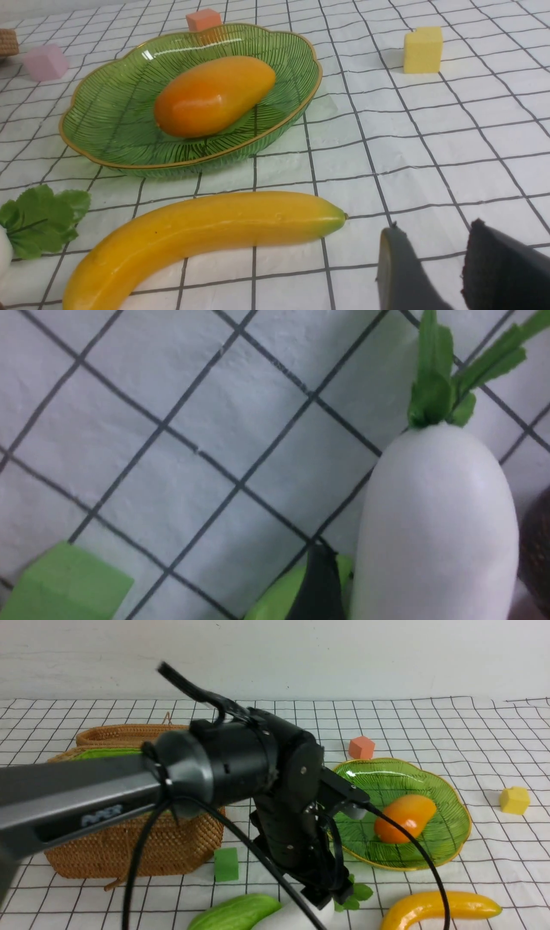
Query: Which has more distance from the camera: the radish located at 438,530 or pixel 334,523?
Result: pixel 334,523
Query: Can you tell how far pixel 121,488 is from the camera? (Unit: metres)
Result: 0.203
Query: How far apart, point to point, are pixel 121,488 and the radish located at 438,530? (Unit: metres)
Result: 0.137
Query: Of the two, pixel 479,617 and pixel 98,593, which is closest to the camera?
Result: pixel 479,617
